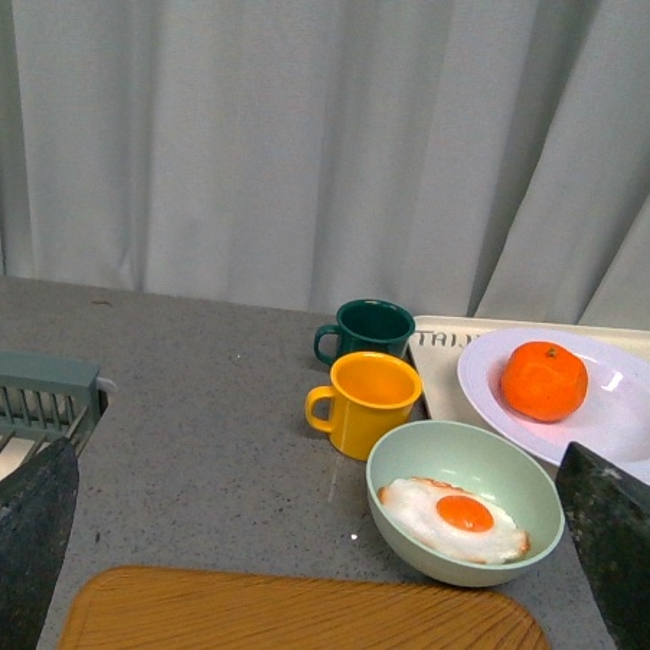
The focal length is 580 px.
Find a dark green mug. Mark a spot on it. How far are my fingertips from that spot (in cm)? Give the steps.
Where the fingertips would meet: pixel (318, 458), depth ≈ 10.2 cm
Dark green mug: pixel (371, 325), depth ≈ 58.7 cm
Forward = object depth − fingertip depth = 58.7 − 10.2 = 48.5 cm
Right of the fingertips ≈ 10.3 cm
Down from the fingertips ≈ -4.8 cm
Total distance = √(forward² + right² + down²) = √(48.5² + 10.3² + (-4.8)²) = 49.8 cm
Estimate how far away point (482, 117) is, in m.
0.550
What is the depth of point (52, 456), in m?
0.090
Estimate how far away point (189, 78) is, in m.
0.571
